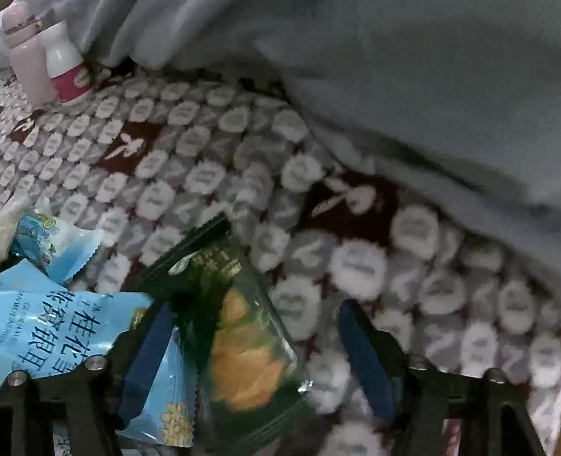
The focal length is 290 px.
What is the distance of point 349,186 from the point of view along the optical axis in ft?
0.528

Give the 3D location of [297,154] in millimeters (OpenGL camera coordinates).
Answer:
(11, 45, -177)

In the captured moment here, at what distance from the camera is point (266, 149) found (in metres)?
0.183

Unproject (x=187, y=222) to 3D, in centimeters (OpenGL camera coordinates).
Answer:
(-5.4, 0.3, -16.4)

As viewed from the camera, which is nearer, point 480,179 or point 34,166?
point 480,179

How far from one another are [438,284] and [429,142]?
6.4cm

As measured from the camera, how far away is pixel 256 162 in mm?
179

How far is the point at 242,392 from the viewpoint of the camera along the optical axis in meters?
0.087

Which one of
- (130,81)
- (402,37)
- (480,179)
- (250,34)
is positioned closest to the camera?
(402,37)

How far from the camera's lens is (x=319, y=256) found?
13.7cm

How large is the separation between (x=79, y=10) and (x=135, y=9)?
12.1 cm

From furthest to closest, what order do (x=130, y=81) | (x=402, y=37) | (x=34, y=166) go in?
(x=130, y=81) > (x=34, y=166) > (x=402, y=37)

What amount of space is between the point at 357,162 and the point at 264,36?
0.088 meters

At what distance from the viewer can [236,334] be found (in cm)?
9.4

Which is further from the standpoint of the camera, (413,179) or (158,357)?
(413,179)

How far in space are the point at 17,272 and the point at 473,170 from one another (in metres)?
0.206

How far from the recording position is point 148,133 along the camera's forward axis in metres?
0.215

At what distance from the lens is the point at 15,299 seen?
7.7cm

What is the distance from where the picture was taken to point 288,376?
0.286 ft

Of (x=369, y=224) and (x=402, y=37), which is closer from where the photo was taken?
(x=402, y=37)

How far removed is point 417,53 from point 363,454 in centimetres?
15.0

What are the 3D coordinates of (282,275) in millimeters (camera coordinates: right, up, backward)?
(1, -22, -134)

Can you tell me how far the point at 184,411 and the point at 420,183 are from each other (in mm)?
148
